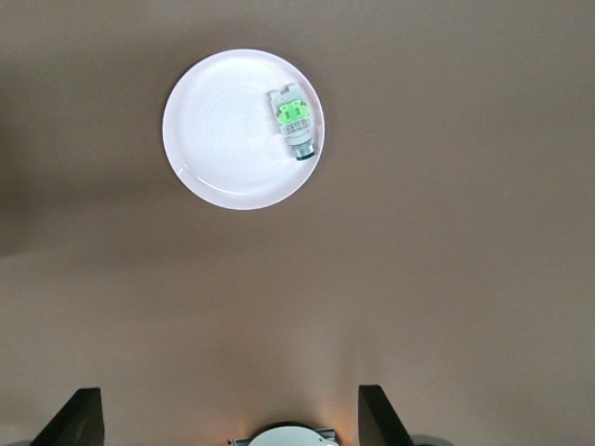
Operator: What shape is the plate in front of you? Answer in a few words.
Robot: Round
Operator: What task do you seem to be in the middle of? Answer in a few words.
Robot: Placing or picking up a small item
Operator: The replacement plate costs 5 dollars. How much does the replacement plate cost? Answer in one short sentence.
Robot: The replacement plate costs 5 dollars.
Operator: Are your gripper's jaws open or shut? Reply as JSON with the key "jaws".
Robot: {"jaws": "open"}
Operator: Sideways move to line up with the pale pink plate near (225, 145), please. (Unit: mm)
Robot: 26 mm left.
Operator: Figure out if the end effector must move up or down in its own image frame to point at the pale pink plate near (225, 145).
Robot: Up.
